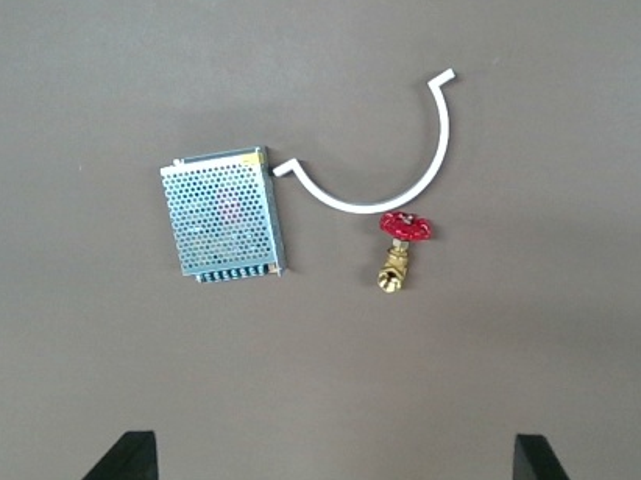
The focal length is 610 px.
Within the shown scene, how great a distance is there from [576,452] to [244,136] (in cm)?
48.9

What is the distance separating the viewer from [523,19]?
1.844 ft

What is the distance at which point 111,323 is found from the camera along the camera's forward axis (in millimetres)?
682

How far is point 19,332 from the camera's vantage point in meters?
0.700

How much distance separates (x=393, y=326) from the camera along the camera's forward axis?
2.088ft

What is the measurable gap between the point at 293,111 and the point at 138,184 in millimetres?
182

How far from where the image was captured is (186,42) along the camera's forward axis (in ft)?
2.016

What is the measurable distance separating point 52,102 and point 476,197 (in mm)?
446

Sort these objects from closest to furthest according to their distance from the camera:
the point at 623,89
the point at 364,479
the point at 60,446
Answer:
the point at 623,89 → the point at 364,479 → the point at 60,446

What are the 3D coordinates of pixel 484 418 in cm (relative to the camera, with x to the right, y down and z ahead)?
(17.7, 19.3, 64.1)

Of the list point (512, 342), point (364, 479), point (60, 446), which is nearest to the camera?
point (512, 342)

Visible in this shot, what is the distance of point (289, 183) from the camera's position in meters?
0.624

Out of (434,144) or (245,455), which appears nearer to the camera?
(434,144)

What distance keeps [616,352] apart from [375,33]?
1.347 ft

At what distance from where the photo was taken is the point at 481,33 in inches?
22.46

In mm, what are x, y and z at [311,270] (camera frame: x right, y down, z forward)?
(-9, 32, 638)

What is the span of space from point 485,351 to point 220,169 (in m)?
0.330

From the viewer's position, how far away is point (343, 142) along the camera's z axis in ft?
2.000

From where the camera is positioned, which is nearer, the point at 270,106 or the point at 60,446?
the point at 270,106

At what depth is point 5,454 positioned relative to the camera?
731 millimetres

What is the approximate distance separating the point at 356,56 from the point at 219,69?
0.454ft

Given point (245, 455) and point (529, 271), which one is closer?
point (529, 271)

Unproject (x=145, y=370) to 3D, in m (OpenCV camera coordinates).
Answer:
(-0.192, 0.144, 0.687)
